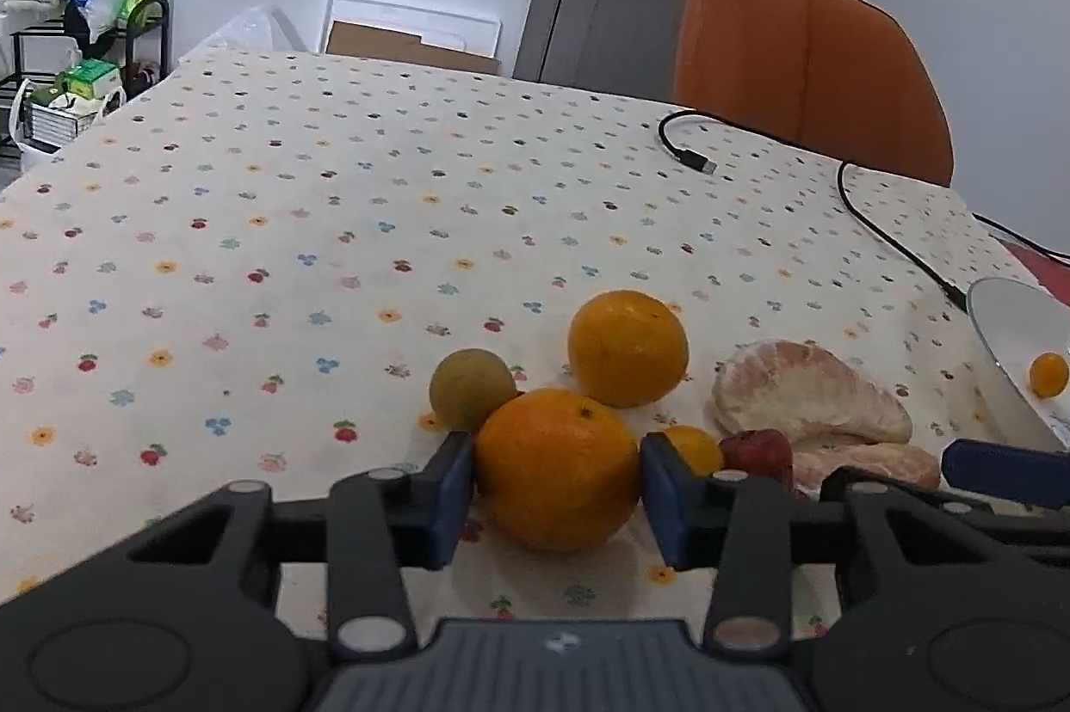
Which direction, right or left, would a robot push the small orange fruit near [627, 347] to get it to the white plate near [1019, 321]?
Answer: right
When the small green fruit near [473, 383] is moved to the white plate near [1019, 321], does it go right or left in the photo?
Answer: right
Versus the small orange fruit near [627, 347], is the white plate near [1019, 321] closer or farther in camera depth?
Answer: farther
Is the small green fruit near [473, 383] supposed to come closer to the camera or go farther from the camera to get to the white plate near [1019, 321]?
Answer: farther
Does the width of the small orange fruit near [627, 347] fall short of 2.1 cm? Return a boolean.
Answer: False
